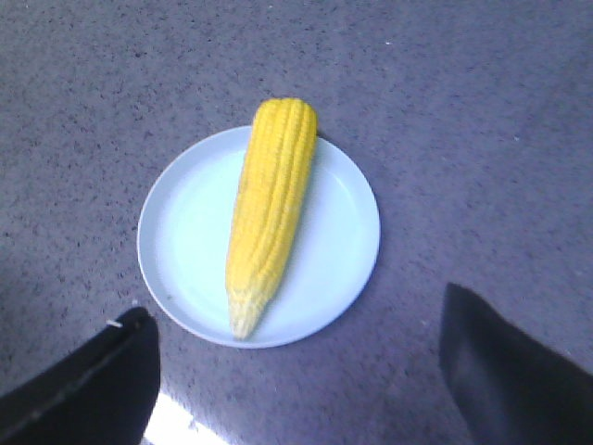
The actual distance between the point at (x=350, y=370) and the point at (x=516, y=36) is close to 34.1 cm.
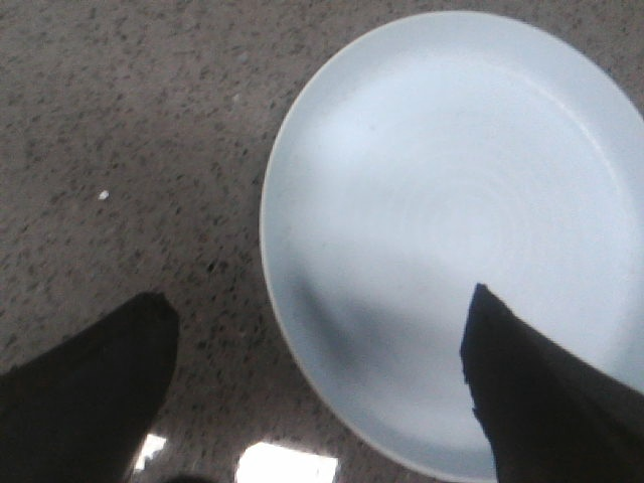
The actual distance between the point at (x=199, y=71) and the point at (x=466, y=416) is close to 18.3 cm.
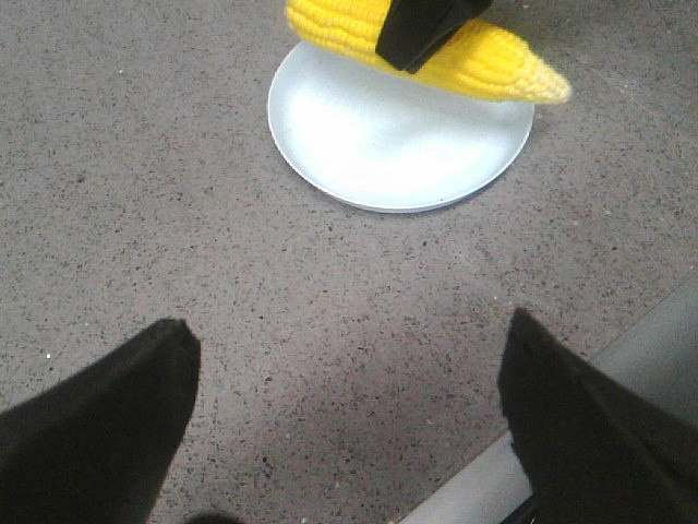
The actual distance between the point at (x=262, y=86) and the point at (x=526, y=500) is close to 32.4 cm.
